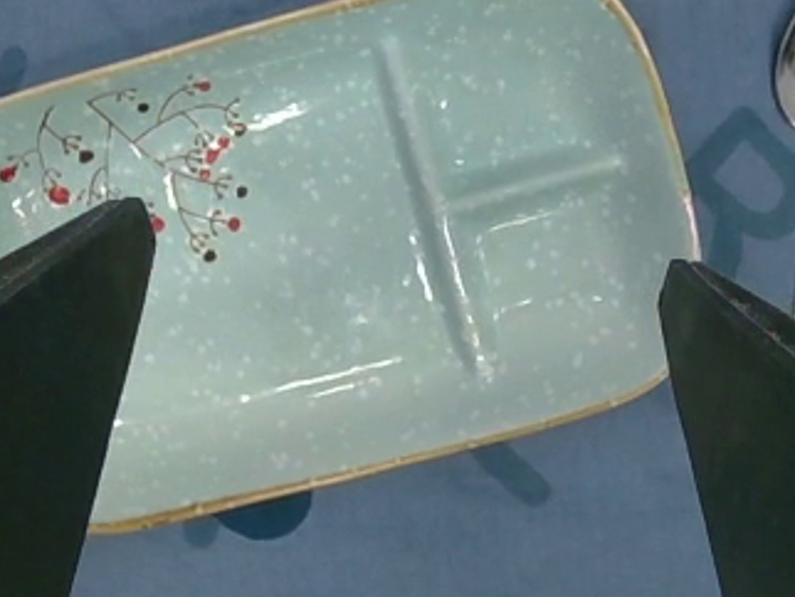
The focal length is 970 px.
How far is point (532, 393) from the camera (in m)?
0.291
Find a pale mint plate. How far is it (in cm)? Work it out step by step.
Pixel: (416, 186)
Opposite edges: (252, 25), (375, 469)
Size in the image = √((375 - 252)² + (469 - 25)²) = 461 px
Physical size ≈ 13.5 cm
Depth = focal length × physical size / size in the image = 970 × 13.5 / 461 = 28.4 cm
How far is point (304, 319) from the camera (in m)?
0.300
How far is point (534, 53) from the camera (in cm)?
28.8
